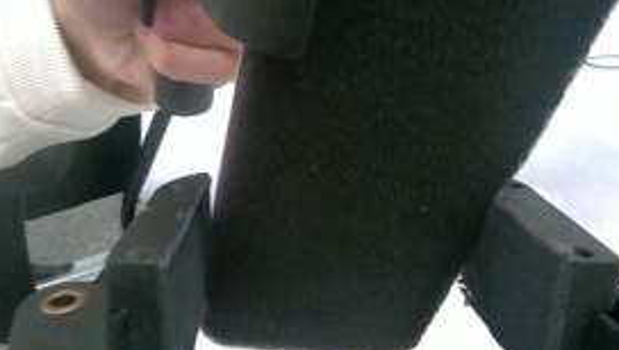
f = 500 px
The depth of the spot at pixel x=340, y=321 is 3.8 inches.
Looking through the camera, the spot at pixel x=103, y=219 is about 61.6 inches away.
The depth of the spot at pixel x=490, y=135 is 3.1 inches.
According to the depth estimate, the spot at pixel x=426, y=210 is 3.4 inches from the camera.
